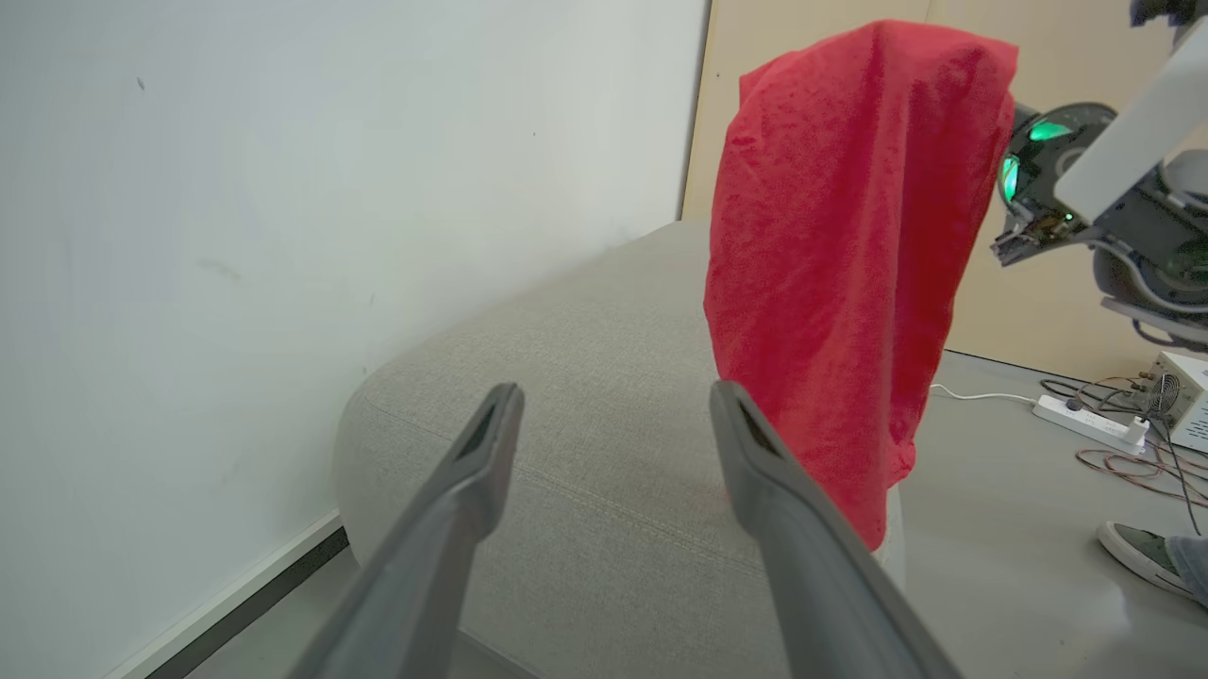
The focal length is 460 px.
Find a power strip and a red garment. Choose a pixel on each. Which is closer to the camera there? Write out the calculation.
Power strip: at (1092, 425), depth ≈ 102.5 cm
Red garment: at (870, 128), depth ≈ 20.8 cm
Depths: 20.8 < 102.5
Answer: red garment
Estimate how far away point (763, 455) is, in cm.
8.3
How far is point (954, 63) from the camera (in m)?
0.19
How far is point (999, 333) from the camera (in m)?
1.29
